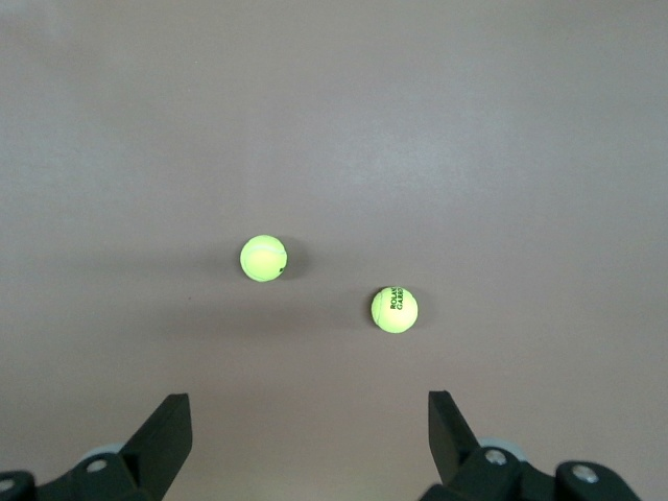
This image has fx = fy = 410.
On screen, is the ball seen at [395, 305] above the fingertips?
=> yes
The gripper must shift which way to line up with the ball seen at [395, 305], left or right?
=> right
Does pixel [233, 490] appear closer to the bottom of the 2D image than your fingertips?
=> yes
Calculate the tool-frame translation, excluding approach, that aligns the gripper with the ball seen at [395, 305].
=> 9.9cm right / 6.5cm down
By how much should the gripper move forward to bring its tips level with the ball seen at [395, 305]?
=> 41.1cm
